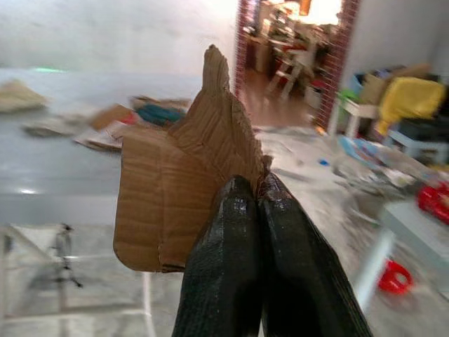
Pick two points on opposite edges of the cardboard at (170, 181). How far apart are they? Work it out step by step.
Actual size ≈ 8.0 cm
Edge pixels: (113, 244), (241, 105)
Size in pixels = √((241 − 113)² + (244 − 105)²) = 189 px
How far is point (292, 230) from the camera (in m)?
0.06
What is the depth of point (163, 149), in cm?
14.8
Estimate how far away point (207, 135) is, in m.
0.14
